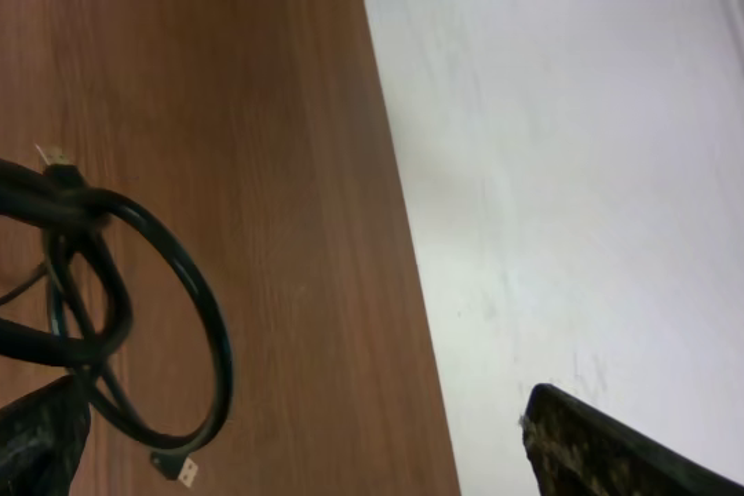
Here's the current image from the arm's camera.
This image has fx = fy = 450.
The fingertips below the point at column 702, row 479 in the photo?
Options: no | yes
no

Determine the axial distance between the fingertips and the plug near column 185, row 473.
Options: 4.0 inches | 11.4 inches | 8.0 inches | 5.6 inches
8.0 inches

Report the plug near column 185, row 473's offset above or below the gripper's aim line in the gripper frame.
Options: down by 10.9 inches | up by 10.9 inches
down by 10.9 inches

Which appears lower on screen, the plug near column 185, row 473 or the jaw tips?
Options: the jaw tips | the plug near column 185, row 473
the plug near column 185, row 473

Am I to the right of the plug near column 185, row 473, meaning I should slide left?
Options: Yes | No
Yes

